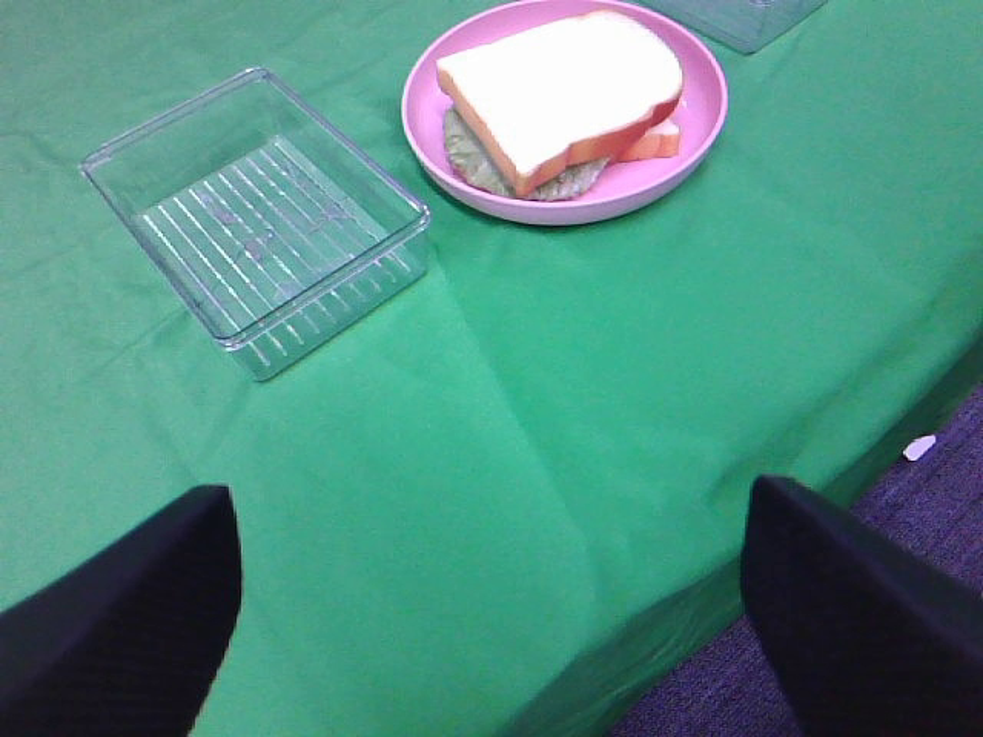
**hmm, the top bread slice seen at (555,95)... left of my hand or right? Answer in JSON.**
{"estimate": "right"}

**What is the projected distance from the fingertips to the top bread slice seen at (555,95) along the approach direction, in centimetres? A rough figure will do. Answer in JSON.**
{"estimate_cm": 40}

